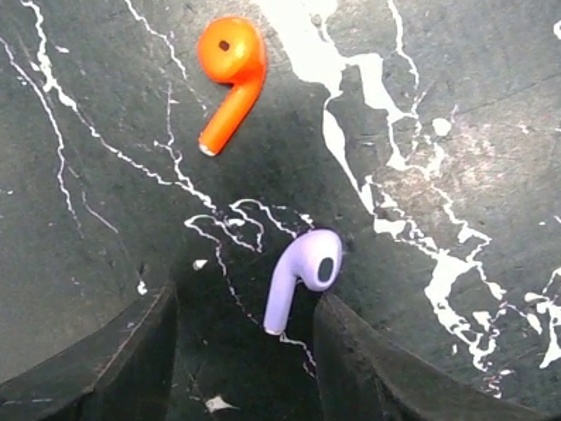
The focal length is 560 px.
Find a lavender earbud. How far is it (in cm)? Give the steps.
Position in the image: (311, 259)
Edge pixels: (266, 309), (338, 237)
Apparent size = √((338 - 266)² + (309 - 237)²) = 102 px
Real size ≈ 2.8 cm
Distance = focal length · real size / apparent size = 560 · 2.8 / 102 = 15.4 cm
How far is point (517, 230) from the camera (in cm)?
14.4
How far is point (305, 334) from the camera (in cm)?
15.4
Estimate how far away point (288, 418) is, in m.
0.161
